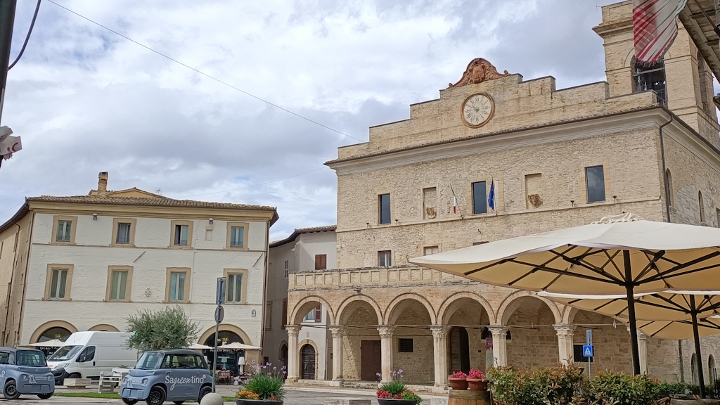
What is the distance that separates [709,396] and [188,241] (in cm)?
2601

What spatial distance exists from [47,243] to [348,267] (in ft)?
50.5

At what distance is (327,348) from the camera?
37.1 meters

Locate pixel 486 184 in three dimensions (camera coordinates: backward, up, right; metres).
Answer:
(-29.58, 0.79, 5.57)

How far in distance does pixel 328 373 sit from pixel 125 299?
452 inches

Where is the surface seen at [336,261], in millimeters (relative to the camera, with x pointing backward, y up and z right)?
(-35375, -3081, -1236)

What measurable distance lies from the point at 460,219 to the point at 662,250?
23.0m

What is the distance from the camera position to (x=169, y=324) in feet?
93.1

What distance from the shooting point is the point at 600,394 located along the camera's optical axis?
6945 mm

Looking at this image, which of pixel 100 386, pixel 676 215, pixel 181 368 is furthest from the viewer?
pixel 676 215

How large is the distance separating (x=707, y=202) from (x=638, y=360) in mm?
25282

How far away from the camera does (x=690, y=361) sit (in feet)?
84.6

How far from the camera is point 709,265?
7.84m

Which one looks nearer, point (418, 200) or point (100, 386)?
point (100, 386)

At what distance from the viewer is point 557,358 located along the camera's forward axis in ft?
90.5

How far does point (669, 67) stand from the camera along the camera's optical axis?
3222cm

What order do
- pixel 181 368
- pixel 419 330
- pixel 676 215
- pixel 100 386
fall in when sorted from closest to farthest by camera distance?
pixel 181 368 < pixel 100 386 < pixel 676 215 < pixel 419 330

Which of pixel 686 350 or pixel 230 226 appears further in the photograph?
pixel 230 226

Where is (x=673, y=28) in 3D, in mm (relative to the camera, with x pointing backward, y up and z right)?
(-6914, 1785, 3220)

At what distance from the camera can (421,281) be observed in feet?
93.1

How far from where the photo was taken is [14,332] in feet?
113

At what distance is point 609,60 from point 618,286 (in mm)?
26901

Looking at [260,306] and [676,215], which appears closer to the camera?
[676,215]
